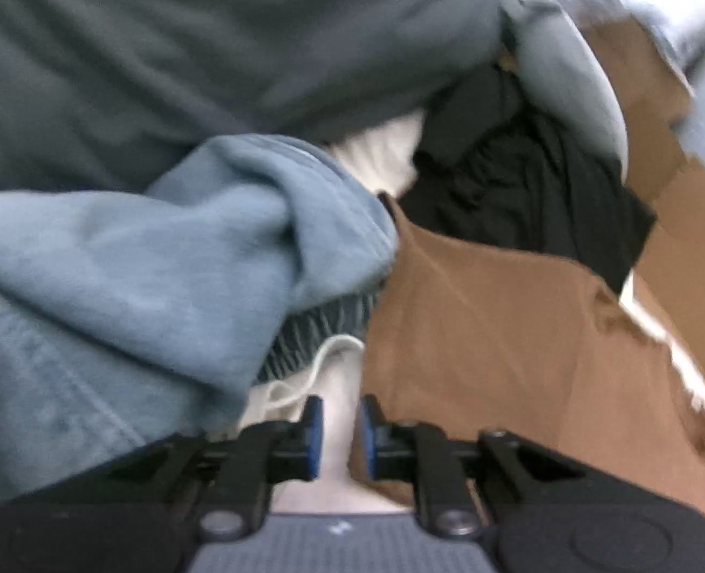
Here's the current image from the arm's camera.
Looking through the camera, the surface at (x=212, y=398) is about 13.3 centimeters away.
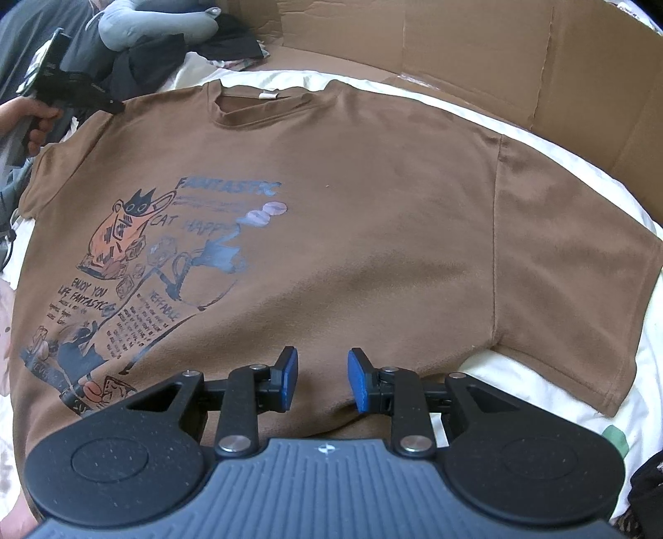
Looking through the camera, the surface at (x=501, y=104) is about 29.2 centimeters away.
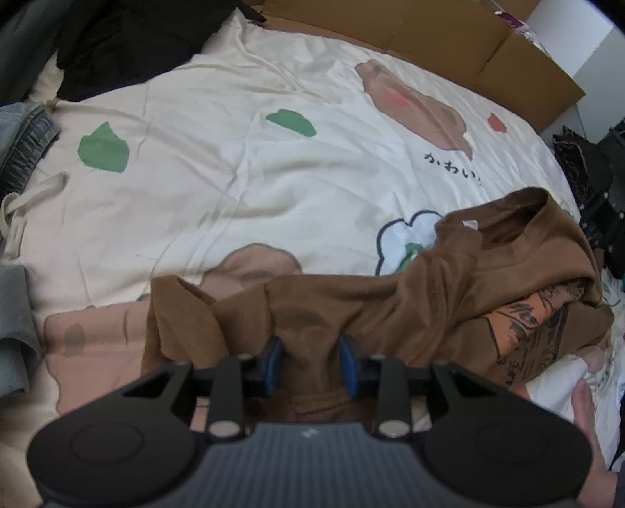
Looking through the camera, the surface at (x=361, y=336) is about 16.3 centimeters away.
